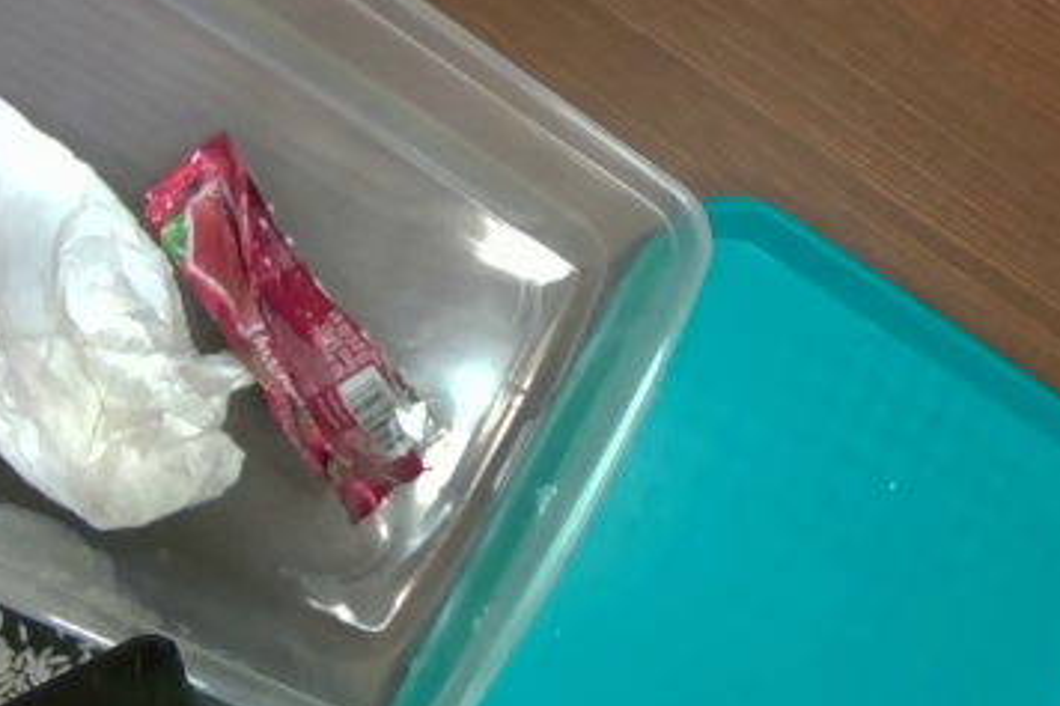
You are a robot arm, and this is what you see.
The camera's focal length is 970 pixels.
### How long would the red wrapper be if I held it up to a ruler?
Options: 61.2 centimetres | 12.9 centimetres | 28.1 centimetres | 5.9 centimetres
12.9 centimetres

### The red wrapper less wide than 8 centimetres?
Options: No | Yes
Yes

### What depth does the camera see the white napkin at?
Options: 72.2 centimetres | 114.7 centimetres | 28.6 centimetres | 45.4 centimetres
28.6 centimetres

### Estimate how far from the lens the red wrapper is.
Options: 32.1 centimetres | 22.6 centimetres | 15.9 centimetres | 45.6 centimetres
32.1 centimetres

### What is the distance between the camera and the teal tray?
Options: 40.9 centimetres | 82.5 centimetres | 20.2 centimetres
40.9 centimetres

